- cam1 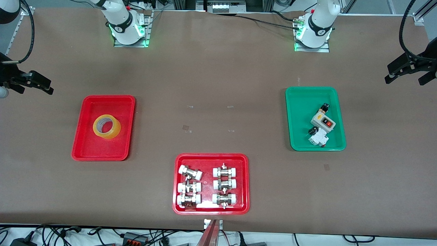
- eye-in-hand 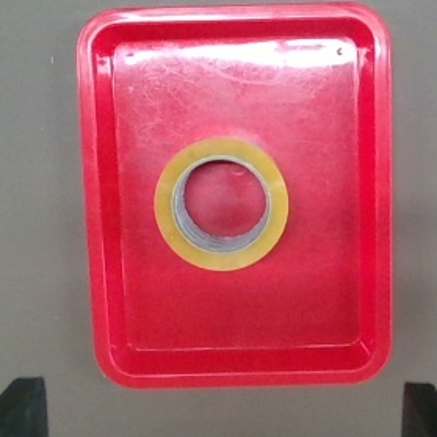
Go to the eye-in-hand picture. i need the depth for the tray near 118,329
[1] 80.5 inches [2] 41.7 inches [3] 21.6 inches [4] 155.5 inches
[3] 21.6 inches

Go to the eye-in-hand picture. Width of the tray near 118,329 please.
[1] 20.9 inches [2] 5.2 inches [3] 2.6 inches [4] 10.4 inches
[4] 10.4 inches

